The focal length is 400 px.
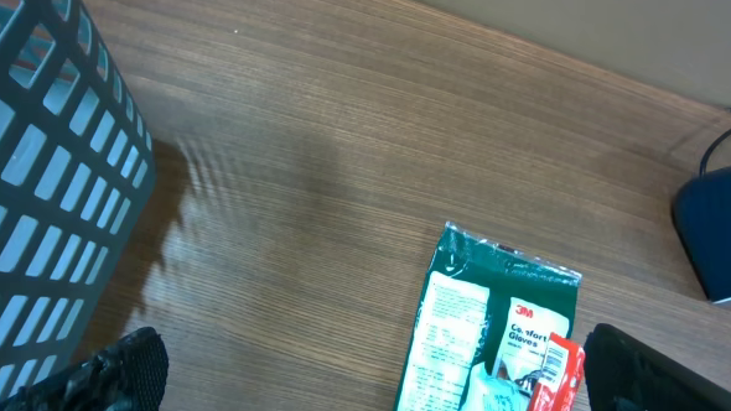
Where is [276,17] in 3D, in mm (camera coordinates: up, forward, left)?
(192, 413, 90)

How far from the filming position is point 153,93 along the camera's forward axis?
1.222 ft

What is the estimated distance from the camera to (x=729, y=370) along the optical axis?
0.36 metres

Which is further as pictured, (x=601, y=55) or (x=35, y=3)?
(x=601, y=55)

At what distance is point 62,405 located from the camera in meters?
0.07

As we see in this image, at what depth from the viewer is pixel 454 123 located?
401 millimetres

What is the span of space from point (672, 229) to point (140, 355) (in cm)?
47.4

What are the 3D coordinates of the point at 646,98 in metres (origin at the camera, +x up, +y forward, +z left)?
(0.121, 0.440, -0.316)

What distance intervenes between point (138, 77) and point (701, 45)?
546 millimetres

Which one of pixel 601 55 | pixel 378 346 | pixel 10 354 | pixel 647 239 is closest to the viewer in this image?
pixel 10 354

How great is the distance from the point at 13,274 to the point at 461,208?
31.6 cm

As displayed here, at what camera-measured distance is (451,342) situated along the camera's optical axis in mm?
322

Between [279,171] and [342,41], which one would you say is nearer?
[279,171]

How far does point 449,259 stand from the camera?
0.35m

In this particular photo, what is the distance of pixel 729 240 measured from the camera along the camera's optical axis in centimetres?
33.7

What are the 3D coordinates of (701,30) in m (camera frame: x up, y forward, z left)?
(0.168, 0.373, -0.323)

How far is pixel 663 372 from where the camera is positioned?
0.07 meters

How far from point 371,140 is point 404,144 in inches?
1.28

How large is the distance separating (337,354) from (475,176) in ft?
0.68

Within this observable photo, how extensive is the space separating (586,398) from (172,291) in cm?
31.4

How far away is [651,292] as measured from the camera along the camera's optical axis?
0.37 meters

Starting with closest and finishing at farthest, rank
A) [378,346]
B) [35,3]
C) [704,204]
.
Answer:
[35,3], [378,346], [704,204]

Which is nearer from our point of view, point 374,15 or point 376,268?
point 376,268
